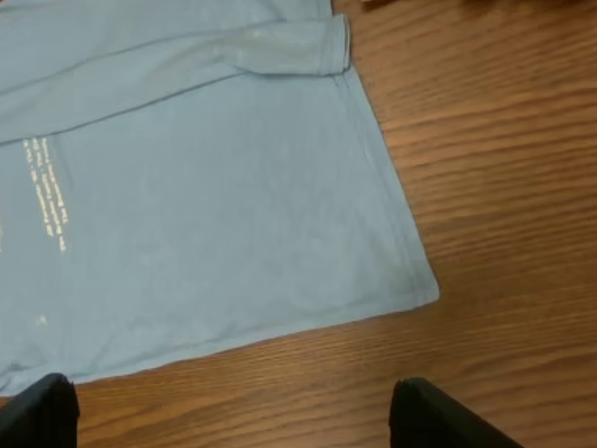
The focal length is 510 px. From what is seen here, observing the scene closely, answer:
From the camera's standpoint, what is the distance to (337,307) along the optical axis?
359 millimetres

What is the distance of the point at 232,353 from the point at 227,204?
0.11 m

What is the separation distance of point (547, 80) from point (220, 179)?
0.22 metres

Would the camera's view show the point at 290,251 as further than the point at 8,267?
No

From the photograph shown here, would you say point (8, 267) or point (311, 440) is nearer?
point (311, 440)

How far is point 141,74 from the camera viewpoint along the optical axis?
37.8 centimetres

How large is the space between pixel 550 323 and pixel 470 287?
0.05 m

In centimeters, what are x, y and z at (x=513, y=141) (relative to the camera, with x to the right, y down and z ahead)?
(13.5, -5.3, 34.3)

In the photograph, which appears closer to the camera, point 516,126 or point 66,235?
point 516,126

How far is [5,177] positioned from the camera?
397mm

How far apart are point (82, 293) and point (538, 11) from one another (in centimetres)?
37.7

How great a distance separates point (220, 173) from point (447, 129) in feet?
0.52

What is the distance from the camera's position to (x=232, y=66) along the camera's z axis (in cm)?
36.7

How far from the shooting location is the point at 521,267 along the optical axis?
344mm

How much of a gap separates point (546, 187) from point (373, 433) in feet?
0.65

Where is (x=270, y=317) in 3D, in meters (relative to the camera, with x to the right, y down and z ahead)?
(-0.021, 0.067, 0.366)

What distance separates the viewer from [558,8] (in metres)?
0.34

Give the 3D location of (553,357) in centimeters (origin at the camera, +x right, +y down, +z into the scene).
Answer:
(15.8, 8.4, 34.2)

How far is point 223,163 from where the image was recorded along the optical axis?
1.213 ft

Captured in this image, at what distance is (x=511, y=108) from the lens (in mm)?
343

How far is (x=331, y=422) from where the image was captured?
362mm

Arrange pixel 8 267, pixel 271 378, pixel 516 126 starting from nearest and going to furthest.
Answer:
pixel 516 126 → pixel 271 378 → pixel 8 267

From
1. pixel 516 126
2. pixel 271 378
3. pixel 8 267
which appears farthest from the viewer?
pixel 8 267
